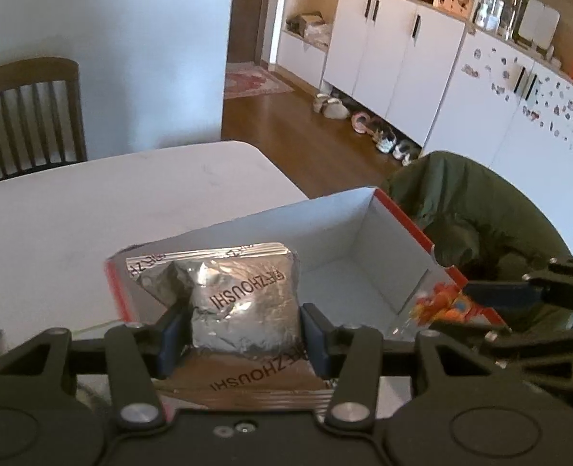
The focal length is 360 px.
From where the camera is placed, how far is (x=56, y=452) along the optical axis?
4.2 centimetres

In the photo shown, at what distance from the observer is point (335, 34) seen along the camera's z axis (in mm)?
2231

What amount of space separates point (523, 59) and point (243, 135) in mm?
1647

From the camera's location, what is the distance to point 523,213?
1.897 feet

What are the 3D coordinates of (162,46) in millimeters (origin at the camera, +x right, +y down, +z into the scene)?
(-403, -631, 1035)

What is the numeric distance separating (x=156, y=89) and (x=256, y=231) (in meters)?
1.05

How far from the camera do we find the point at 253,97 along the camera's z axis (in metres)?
2.52

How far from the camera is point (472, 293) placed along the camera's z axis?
220mm

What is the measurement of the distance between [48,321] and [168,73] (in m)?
1.06

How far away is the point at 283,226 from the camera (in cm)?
34.0

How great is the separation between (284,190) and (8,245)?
39.2 cm

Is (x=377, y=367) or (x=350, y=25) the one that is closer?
(x=377, y=367)

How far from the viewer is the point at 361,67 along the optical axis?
7.103 ft

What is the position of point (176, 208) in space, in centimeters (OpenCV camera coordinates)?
(-14.4, -3.3, 45.5)

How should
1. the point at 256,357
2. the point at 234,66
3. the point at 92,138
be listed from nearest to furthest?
the point at 256,357 → the point at 92,138 → the point at 234,66

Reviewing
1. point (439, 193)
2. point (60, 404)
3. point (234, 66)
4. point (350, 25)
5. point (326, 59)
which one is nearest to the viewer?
point (60, 404)

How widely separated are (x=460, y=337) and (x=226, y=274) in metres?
0.14

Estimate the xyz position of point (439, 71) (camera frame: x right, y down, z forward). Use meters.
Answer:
(0.864, -0.868, 1.695)

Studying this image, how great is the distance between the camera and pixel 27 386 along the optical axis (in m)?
0.06

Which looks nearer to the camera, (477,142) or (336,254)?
(336,254)

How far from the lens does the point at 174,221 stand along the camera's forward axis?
43.6 centimetres

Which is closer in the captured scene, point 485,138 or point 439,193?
point 439,193

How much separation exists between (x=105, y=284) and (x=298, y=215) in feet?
0.72
